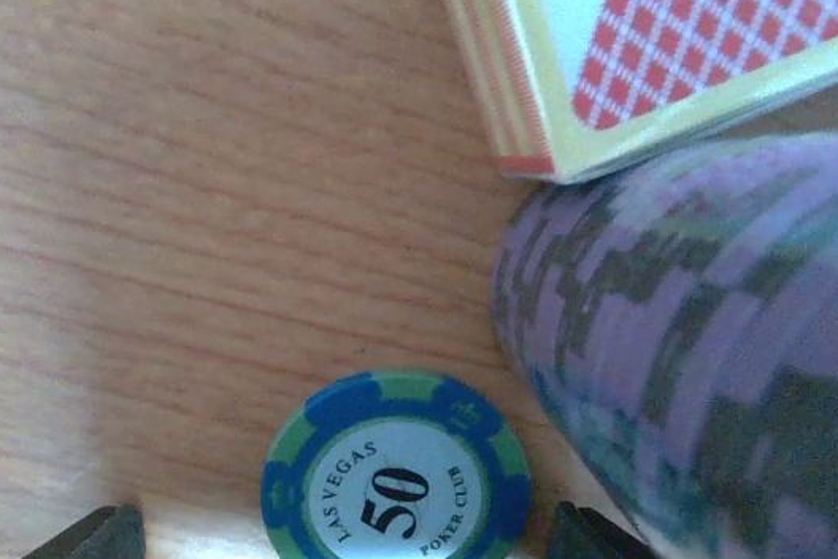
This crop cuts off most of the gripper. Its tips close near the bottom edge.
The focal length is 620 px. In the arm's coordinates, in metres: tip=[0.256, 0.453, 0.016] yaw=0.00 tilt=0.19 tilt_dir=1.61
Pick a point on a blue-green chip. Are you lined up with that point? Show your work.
Blue-green chip: at (394, 491)
Spot straight below the gripper: (344, 540)
Error right in the image: about 0.007 m
Error up in the image: about 0.008 m
Image right, in the arm's axes = (cos(yaw), sin(yaw)) = (cos(0.00), sin(0.00)) = (1.000, 0.000)
Image up, in the arm's axes = (-sin(yaw), cos(yaw)) = (0.000, 1.000)
Move = error right * image right + error up * image up = 0.007 * (1.000, 0.000) + 0.008 * (0.000, 1.000) = (0.007, 0.008) m
Target = tip + move = (0.256, 0.453) + (0.007, 0.008) = (0.263, 0.461) m
Distance to move = sqrt(0.007^2 + 0.008^2) = 0.011 m
Lined up (within 0.02 m)? 0.011 < 0.02, so yes
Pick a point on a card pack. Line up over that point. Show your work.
Card pack: at (622, 37)
Spot straight below the gripper: (344, 540)
Error right in the image: about 0.026 m
Error up in the image: about 0.068 m
Image right, in the arm's axes = (cos(yaw), sin(yaw)) = (cos(0.00), sin(0.00)) = (1.000, 0.000)
Image up, in the arm's axes = (-sin(yaw), cos(yaw)) = (0.000, 1.000)
Move = error right * image right + error up * image up = 0.026 * (1.000, 0.000) + 0.068 * (0.000, 1.000) = (0.026, 0.068) m
Target = tip + move = (0.256, 0.453) + (0.026, 0.068) = (0.282, 0.521) m
Distance to move = sqrt(0.026^2 + 0.068^2) = 0.073 m
Lined up before moving (within 0.02 m)? 0.073 >= 0.02, so no
